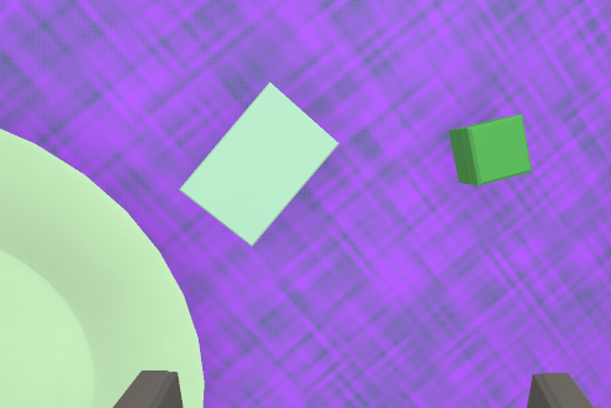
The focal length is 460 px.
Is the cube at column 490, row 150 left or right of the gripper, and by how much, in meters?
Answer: I'd say 0.055 m to the right.
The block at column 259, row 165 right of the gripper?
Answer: no
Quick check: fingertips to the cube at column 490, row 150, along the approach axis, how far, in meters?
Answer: 0.098 m or so.
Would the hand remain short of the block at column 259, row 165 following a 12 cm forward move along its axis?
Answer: no
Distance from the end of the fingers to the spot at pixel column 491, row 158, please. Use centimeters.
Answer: Approximately 11.7 cm.
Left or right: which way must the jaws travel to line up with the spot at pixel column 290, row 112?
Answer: left
